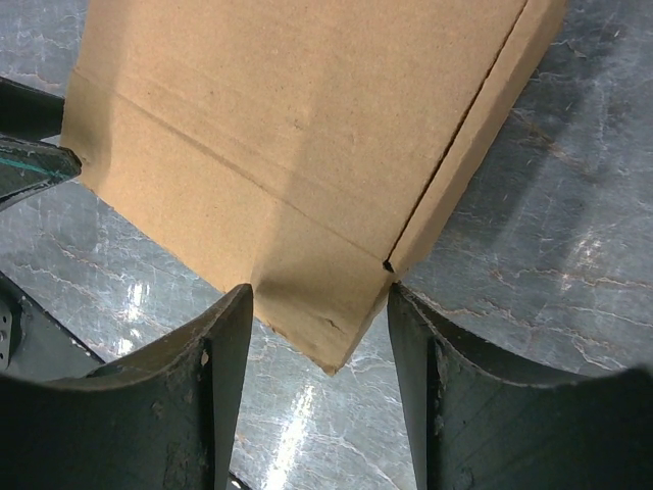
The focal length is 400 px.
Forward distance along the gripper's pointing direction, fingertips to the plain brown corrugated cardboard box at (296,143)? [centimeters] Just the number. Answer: 3.1
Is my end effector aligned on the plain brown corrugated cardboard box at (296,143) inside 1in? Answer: Nope.
